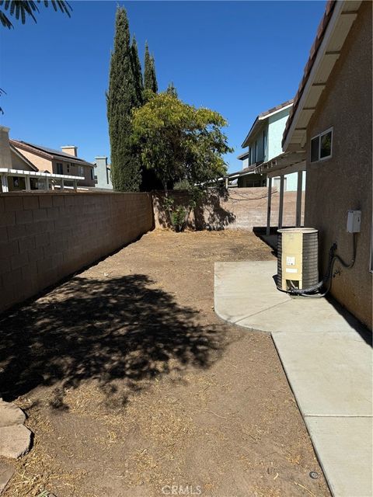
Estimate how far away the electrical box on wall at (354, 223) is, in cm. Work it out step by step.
Edge pixels: (354, 210), (353, 233)
Physical span ≈ 30.1 cm
Span in pixels = √((354 − 353)² + (233 − 210)²) = 23 px
Focal length ≈ 360 px
Distance from the camera = focal length × physical span / span in pixels = 360 × 30.1 / 23 = 471.1 cm
